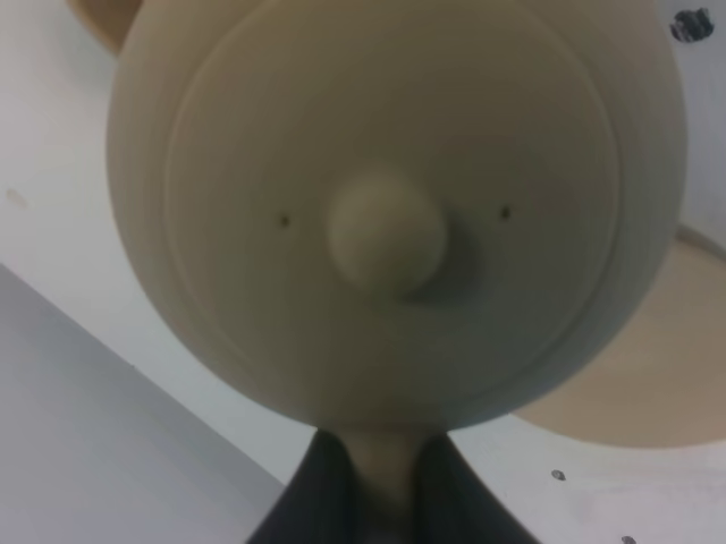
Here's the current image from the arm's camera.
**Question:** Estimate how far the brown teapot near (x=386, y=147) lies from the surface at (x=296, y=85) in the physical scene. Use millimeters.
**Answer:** Estimated: 13 millimeters.

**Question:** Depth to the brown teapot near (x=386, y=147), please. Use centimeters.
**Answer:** It's 8.4 centimeters away.

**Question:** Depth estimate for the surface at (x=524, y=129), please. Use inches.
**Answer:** About 3.3 inches.

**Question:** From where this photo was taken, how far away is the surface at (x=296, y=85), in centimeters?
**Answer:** Depth: 8.2 centimeters.

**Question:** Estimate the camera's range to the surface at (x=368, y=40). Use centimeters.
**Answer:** The surface at (x=368, y=40) sits about 8.0 centimeters away.

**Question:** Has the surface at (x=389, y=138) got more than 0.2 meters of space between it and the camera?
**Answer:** no

